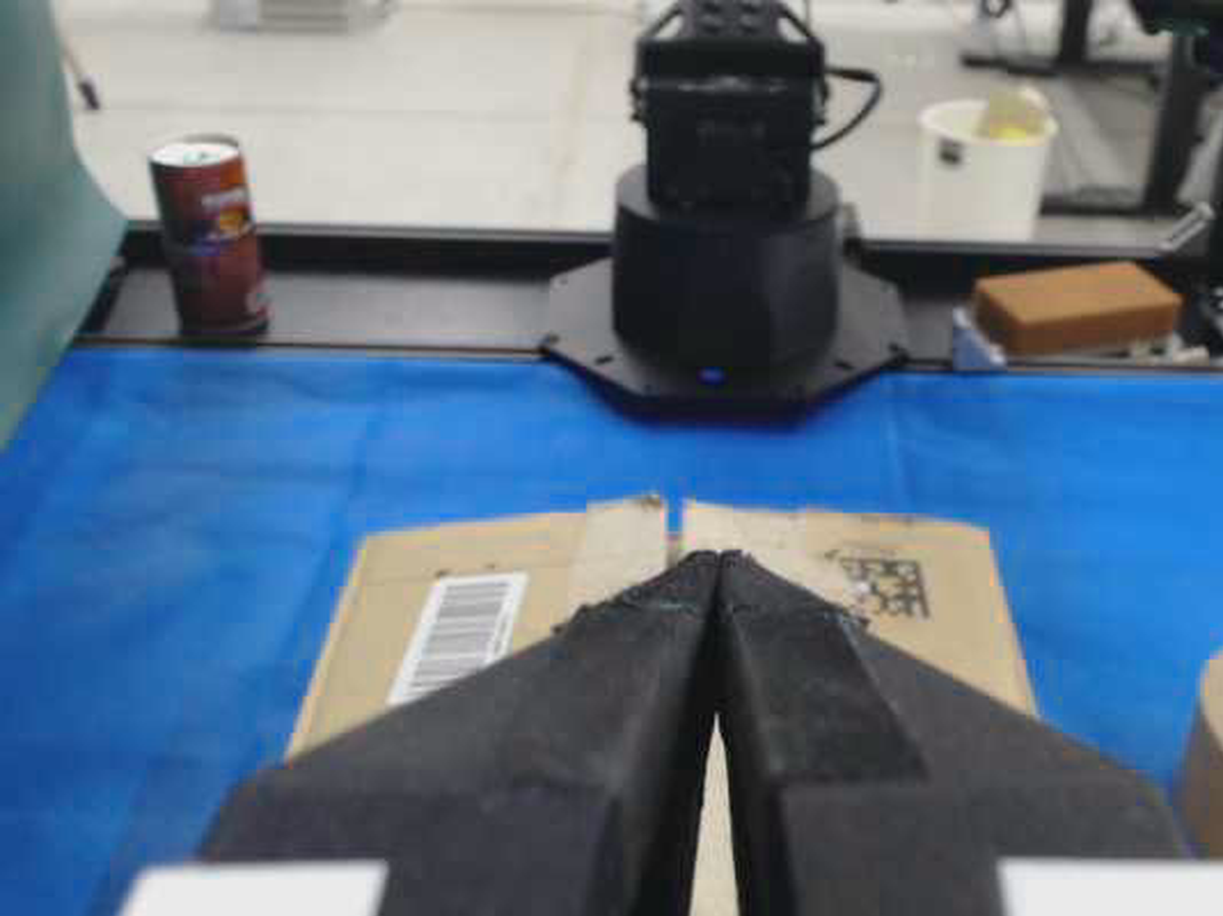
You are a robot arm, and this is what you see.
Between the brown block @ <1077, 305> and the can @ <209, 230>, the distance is 504 mm.
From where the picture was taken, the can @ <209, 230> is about 836 mm away.
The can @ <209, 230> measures 54 mm across.
